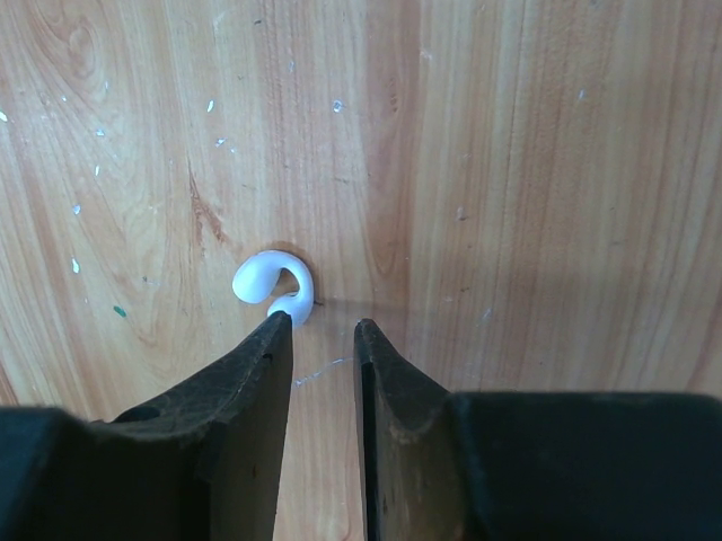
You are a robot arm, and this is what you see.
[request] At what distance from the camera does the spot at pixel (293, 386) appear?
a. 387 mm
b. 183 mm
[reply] b
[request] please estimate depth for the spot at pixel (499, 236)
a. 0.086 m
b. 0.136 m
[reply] b
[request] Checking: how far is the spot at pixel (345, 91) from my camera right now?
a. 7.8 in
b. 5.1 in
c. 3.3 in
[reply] b
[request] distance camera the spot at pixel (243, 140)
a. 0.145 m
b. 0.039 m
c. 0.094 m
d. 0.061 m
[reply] a
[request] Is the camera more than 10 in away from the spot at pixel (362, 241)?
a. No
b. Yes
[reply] a
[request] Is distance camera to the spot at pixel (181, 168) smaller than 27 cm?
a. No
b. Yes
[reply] b
